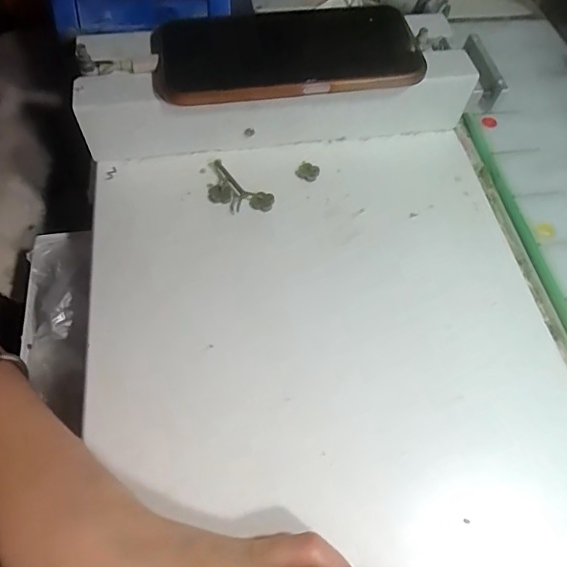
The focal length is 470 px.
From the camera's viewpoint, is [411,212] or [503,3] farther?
[503,3]

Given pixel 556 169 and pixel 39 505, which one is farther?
pixel 556 169

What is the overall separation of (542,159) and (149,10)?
0.288 meters

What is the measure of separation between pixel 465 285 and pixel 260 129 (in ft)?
0.536

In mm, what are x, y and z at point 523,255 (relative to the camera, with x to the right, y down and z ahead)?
(149, -17, 295)

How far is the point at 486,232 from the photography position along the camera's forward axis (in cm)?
30.3

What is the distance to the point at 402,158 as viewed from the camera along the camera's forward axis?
0.326m

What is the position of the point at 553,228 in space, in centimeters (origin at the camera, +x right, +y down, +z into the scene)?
(16.8, -3.4, 29.3)

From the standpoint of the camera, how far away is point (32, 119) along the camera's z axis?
427 millimetres

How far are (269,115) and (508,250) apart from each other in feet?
0.569

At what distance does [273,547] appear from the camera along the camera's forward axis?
194 mm

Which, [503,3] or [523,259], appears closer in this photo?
[523,259]

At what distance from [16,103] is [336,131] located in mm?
297

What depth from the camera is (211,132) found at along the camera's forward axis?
0.305 metres

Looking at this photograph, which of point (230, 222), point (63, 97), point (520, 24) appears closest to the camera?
point (230, 222)

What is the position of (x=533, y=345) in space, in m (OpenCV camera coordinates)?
(0.141, 0.035, 0.268)

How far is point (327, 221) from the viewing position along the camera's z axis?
297mm

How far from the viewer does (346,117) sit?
31.6 centimetres

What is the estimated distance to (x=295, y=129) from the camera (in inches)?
12.45

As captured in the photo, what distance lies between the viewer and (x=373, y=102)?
31.0cm

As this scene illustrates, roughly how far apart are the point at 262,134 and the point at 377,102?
0.258 ft

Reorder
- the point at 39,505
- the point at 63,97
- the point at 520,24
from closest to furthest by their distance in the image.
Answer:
the point at 39,505
the point at 520,24
the point at 63,97

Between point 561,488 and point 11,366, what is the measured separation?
0.875ft
